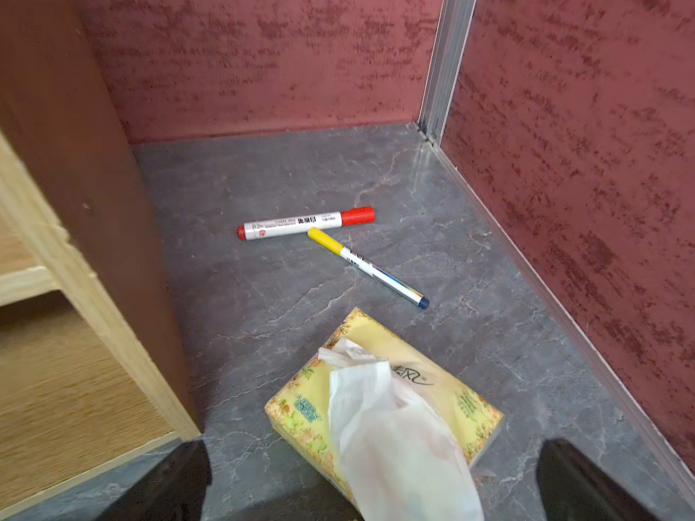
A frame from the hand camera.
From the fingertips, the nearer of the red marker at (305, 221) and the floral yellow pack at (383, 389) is the floral yellow pack.
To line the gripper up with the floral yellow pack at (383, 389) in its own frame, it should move 0.7 cm right and 4.6 cm down.
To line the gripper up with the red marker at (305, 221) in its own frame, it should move 6.8 cm left and 4.5 cm down.
